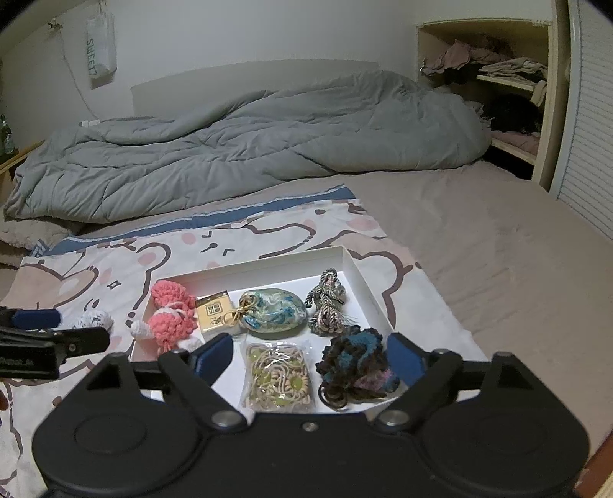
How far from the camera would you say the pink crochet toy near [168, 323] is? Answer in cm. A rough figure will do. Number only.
34

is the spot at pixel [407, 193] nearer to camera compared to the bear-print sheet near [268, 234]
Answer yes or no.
No

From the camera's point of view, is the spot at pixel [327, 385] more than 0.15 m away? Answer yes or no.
Yes

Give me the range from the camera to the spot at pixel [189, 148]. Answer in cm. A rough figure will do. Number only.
84

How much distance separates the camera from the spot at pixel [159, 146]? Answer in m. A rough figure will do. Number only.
0.85

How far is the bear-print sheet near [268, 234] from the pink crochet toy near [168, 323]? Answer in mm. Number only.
292

